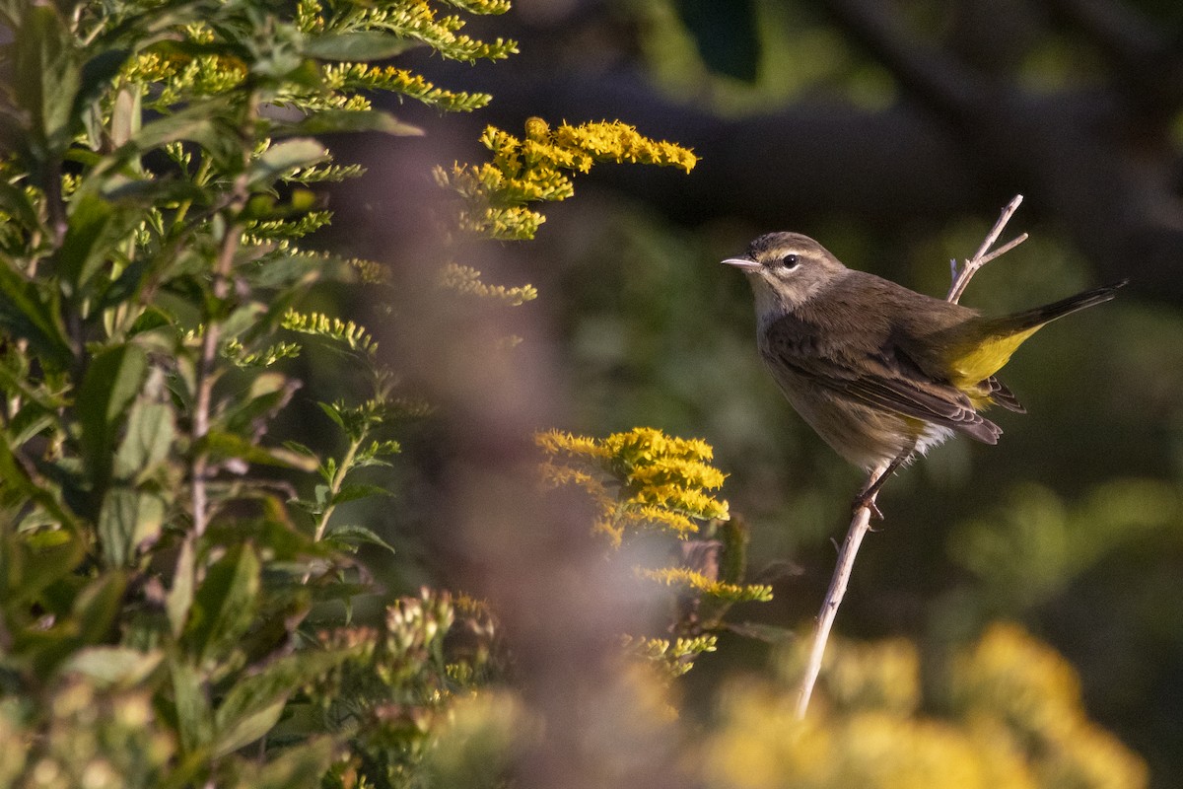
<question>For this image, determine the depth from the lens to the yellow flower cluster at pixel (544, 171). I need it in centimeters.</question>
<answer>51.0 cm.</answer>
